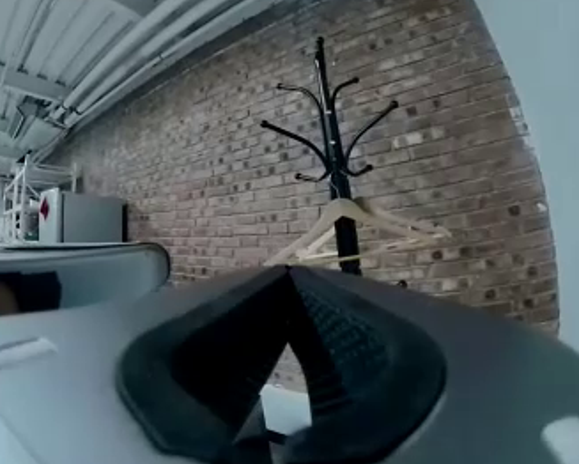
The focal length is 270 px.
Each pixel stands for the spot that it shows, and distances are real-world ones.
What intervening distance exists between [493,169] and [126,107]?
277.2 cm

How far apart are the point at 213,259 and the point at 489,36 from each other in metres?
1.736

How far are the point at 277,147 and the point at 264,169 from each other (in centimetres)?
12.7

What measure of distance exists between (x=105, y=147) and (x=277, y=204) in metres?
2.187

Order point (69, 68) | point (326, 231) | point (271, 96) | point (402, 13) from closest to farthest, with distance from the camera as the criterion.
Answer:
1. point (326, 231)
2. point (402, 13)
3. point (271, 96)
4. point (69, 68)

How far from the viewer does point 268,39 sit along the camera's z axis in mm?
1242

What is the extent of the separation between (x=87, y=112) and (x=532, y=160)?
3.500m

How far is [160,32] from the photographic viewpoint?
1.312 metres

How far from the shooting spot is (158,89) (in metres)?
1.812

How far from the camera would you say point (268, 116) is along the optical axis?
1286mm

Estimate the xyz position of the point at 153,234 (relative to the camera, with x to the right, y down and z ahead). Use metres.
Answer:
(-0.976, 0.059, 1.871)

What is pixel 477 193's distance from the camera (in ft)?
2.817

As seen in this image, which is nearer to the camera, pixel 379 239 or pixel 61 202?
pixel 379 239

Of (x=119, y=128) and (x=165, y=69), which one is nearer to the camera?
(x=165, y=69)

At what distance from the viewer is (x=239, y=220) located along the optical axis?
4.706 ft

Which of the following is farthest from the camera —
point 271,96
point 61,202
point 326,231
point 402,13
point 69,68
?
point 69,68

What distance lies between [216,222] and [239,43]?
1107 millimetres

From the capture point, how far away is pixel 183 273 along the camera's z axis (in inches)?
67.60

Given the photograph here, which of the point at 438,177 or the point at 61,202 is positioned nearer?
the point at 438,177

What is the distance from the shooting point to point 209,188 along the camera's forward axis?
5.043ft

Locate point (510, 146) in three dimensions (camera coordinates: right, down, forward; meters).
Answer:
(0.796, -0.248, 0.767)

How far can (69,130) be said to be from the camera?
3046 mm

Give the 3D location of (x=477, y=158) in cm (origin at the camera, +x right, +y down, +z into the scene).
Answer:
(68.6, -22.4, 83.8)
